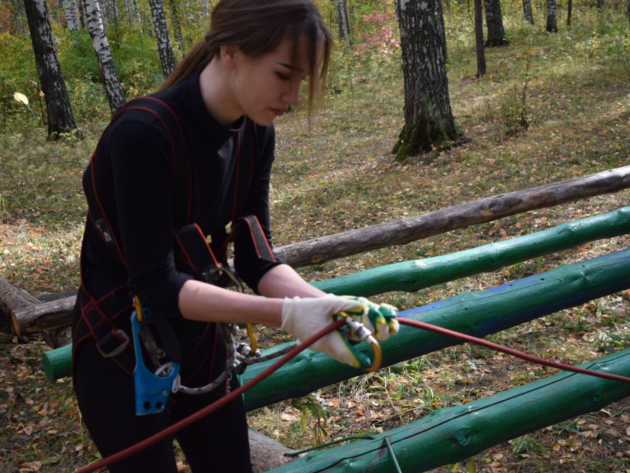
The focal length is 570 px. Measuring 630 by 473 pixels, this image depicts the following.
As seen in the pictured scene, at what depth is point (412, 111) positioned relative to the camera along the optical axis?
28.0 feet

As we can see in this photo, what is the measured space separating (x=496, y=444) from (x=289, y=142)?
10026 millimetres

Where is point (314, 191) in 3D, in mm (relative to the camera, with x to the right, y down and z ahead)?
(-9, -632, 8031)

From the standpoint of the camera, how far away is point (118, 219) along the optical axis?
1.34 metres

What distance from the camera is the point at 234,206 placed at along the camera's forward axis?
1641 millimetres

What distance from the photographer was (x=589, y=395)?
2.57m

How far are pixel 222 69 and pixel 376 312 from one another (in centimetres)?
71

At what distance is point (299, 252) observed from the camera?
13.5 ft

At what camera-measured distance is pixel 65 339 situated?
11.4 feet

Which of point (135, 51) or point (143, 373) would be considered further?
point (135, 51)

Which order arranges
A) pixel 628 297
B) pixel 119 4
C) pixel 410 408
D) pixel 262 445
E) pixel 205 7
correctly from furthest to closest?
pixel 119 4, pixel 205 7, pixel 628 297, pixel 410 408, pixel 262 445

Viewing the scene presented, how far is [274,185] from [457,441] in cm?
705

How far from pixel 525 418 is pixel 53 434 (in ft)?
8.87

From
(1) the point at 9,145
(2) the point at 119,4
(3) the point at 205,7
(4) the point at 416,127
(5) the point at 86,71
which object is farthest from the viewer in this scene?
(2) the point at 119,4

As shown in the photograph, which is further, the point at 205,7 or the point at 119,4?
the point at 119,4

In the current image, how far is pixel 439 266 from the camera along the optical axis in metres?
3.70

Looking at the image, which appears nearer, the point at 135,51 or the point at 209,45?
the point at 209,45

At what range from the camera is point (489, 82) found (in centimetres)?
1266

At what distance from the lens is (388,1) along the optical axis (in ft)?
75.7

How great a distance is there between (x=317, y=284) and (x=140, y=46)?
56.1 feet

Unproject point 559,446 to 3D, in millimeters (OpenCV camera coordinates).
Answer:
(1244, 1070, 2896)

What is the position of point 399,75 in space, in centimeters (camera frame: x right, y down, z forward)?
(238, -454, 1607)

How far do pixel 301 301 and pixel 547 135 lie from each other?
25.3 feet
